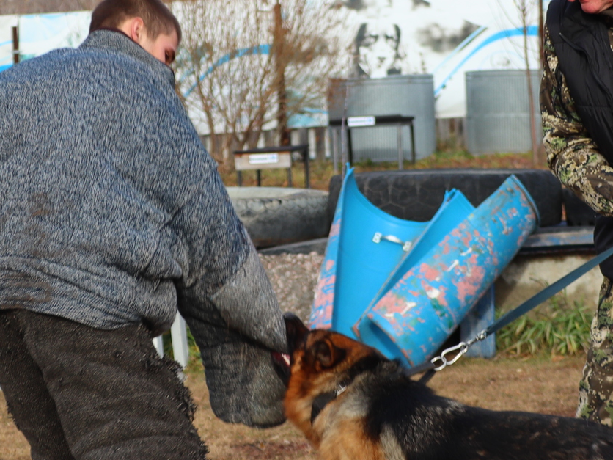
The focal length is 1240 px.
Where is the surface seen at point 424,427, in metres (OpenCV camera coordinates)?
(0.34, 0.56, 3.50)

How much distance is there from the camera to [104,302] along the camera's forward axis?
10.4ft

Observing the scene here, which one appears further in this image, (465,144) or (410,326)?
(465,144)

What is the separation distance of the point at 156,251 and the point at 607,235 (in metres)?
1.49

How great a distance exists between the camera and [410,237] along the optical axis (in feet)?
24.9

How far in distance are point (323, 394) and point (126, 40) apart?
1.16 meters

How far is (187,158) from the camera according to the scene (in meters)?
3.26

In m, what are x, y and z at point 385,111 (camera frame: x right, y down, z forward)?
(1.08, -1.61, 16.96)

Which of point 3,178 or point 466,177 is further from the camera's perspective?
point 466,177

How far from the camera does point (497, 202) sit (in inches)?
305

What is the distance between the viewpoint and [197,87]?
15.9 metres

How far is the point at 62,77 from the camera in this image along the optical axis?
322cm

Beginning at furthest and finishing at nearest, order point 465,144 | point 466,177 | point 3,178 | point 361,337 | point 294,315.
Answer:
1. point 465,144
2. point 466,177
3. point 361,337
4. point 294,315
5. point 3,178

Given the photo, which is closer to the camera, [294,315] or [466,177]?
[294,315]

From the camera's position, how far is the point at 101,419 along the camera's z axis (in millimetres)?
3247

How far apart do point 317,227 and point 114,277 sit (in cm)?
658

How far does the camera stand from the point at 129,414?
10.7ft

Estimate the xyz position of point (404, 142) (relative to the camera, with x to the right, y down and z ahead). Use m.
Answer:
(1.34, -1.19, 16.94)

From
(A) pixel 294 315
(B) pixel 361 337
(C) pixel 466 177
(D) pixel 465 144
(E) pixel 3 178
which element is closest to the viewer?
(E) pixel 3 178

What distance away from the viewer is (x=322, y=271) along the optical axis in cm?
758

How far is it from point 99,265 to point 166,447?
52cm

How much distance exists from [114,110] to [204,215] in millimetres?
359

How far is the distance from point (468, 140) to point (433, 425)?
13888 millimetres
